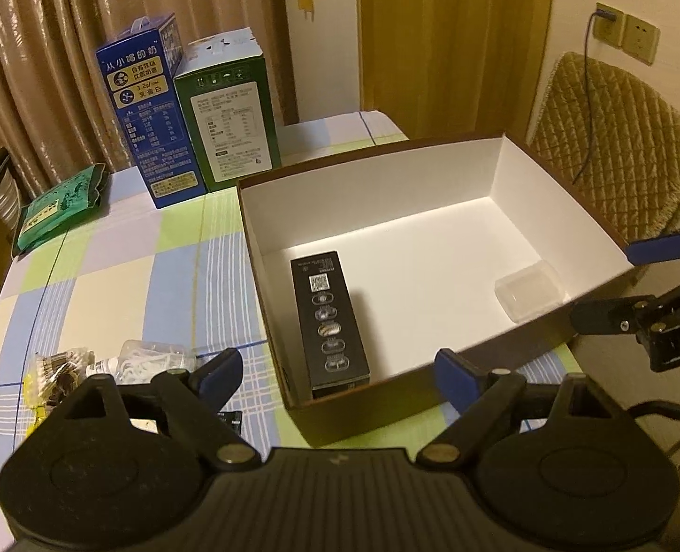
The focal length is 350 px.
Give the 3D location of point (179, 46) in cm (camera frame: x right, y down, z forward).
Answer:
(-26.9, -38.2, 44.8)

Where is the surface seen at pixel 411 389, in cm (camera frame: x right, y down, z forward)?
(4.9, 7.8, 22.8)

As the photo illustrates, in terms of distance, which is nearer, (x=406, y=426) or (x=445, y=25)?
(x=406, y=426)

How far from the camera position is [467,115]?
73.7 cm

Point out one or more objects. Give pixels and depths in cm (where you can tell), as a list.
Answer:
- blue milk carton (155, 110): 38.6 cm
- black carton (330, 326): 26.7 cm
- small clear plastic case (530, 290)
- green carton (228, 114): 42.9 cm
- green packet (61, 204): 46.1 cm
- padded chair (624, 156): 49.2 cm

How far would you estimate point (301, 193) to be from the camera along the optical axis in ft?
1.220

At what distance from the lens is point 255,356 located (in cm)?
34.3

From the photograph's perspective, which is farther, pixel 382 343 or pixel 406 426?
pixel 382 343

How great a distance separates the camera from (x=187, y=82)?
0.373m

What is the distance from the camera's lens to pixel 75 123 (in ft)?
3.425

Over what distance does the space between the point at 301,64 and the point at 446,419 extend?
3.999ft

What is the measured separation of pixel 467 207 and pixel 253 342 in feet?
1.080

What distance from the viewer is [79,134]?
1.085 m

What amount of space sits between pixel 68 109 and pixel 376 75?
1.282 meters

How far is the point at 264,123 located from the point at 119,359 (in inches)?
14.25

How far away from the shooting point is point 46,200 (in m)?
0.479

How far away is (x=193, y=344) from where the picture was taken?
1.155 feet

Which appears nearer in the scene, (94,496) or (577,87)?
(94,496)
